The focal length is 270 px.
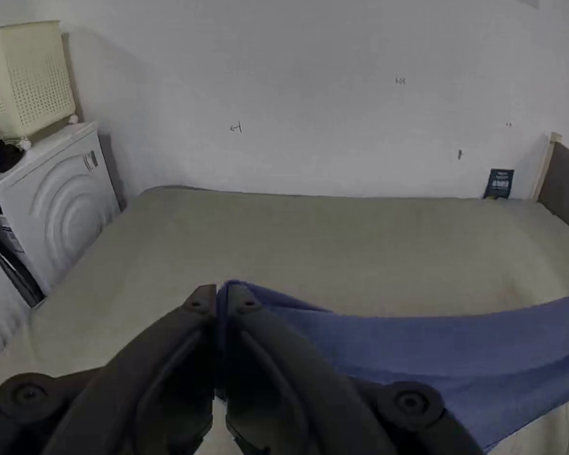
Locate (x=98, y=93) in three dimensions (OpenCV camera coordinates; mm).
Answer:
(-826, -587, 907)

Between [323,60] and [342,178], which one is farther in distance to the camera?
[342,178]

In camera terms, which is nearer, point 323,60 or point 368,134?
point 323,60

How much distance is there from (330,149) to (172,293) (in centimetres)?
77.8

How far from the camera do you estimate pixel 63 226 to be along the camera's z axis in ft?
2.499

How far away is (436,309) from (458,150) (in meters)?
0.730

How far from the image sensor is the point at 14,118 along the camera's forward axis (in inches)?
22.15

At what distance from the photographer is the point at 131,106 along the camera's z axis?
95.3 cm

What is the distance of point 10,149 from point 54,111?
0.278 m

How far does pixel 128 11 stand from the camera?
694mm

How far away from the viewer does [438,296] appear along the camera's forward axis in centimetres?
69.1

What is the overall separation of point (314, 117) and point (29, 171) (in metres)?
1.032

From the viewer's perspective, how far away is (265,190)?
1176 millimetres

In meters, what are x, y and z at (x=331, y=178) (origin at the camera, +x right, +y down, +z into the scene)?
(0.201, -0.199, 1.123)

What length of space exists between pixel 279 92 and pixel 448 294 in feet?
2.876

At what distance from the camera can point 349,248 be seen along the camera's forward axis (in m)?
0.853

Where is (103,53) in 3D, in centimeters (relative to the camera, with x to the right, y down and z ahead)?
(-74.2, -72.1, 79.3)

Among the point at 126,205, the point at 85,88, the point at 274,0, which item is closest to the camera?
the point at 274,0

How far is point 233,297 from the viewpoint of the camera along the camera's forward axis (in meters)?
0.103

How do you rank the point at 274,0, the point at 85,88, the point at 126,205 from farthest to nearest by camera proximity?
the point at 126,205 > the point at 85,88 > the point at 274,0

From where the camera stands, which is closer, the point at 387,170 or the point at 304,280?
the point at 304,280

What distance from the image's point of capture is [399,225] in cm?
94.6

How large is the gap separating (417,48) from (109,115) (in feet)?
4.404
